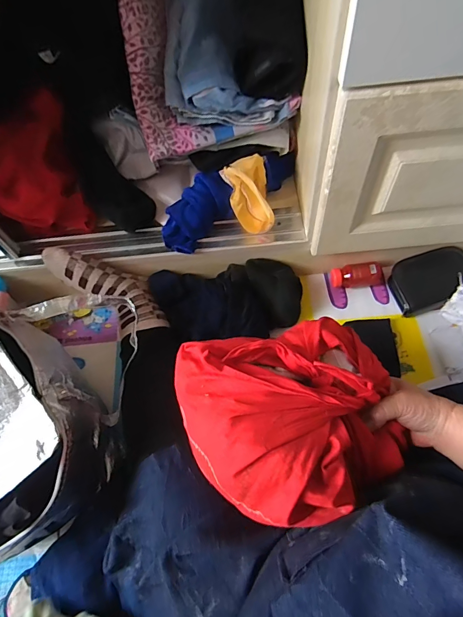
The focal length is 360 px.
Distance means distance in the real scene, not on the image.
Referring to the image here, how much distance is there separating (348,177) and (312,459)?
392 millimetres

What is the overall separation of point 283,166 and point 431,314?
0.406m

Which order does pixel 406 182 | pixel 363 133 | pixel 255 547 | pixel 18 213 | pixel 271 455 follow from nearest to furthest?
pixel 271 455 < pixel 255 547 < pixel 363 133 < pixel 406 182 < pixel 18 213

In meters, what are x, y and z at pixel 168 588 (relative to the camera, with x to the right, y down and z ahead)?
(-0.071, 0.315, 0.386)

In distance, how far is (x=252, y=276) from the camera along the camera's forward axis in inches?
26.60

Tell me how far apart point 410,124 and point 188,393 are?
43.0 cm

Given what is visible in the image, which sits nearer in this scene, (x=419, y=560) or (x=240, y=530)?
(x=419, y=560)

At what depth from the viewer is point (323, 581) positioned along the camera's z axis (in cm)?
23.6

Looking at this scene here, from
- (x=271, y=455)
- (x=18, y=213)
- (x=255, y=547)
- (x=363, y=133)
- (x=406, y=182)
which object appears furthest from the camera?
(x=18, y=213)

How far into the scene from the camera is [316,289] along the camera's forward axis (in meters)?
0.748

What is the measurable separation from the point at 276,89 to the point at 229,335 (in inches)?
15.46

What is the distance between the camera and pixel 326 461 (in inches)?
14.04

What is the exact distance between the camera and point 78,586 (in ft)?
1.575

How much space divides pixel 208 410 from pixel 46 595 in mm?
379

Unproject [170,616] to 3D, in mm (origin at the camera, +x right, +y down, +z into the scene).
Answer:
(-69, 346, 382)

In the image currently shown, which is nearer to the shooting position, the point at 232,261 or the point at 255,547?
the point at 255,547

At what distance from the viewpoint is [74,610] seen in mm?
466

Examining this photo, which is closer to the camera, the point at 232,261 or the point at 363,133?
the point at 363,133

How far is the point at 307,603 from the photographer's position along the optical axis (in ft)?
0.767

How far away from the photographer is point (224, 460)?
1.172 ft

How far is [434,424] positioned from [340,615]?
0.263 m

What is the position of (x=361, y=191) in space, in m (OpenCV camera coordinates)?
(0.201, -0.178, 0.562)

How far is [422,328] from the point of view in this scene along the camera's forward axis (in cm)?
68.0
